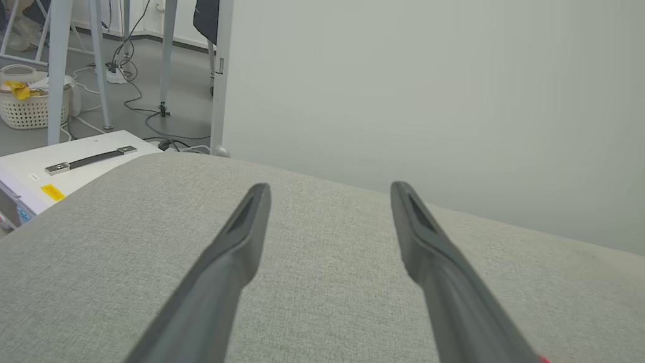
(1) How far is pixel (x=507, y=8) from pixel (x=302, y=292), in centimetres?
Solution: ~56.0 centimeters.
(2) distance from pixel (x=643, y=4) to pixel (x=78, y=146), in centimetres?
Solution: ~113.4 centimeters.
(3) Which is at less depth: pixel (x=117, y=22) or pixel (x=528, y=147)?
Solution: Pixel (x=528, y=147).
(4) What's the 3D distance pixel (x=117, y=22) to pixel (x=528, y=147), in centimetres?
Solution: ~246.8 centimeters.
